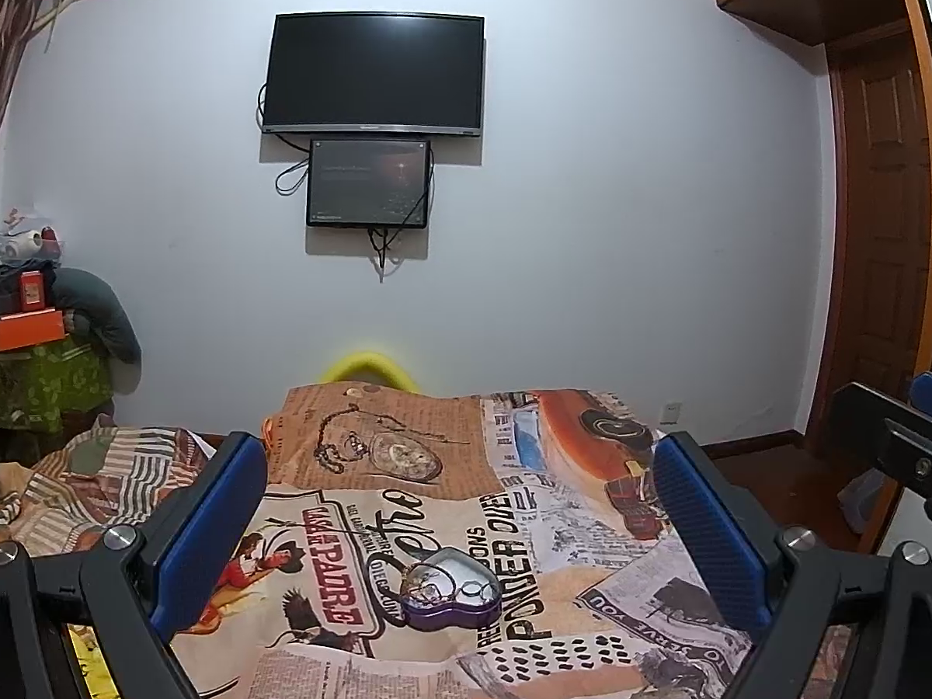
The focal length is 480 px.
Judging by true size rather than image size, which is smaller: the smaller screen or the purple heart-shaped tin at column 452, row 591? the purple heart-shaped tin
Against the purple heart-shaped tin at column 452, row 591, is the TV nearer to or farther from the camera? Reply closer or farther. farther
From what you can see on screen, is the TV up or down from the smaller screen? up
